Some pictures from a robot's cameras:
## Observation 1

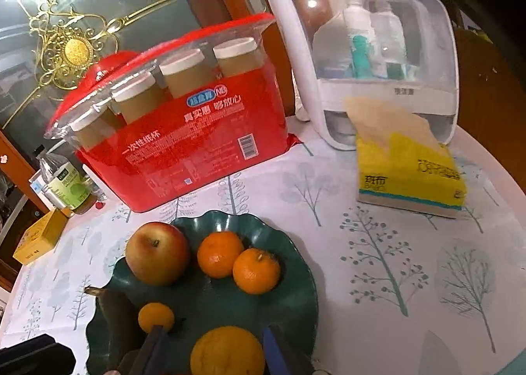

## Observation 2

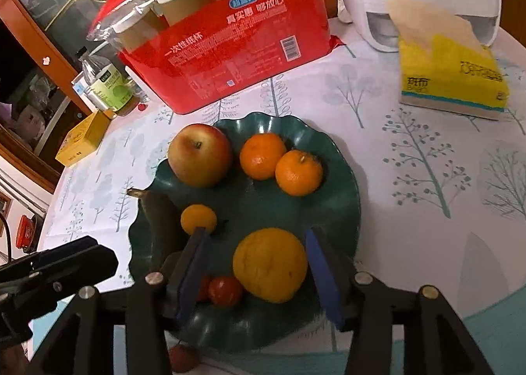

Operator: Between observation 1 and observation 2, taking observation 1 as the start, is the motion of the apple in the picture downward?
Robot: No
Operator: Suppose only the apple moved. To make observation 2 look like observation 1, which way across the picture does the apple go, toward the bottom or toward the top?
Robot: Toward the bottom
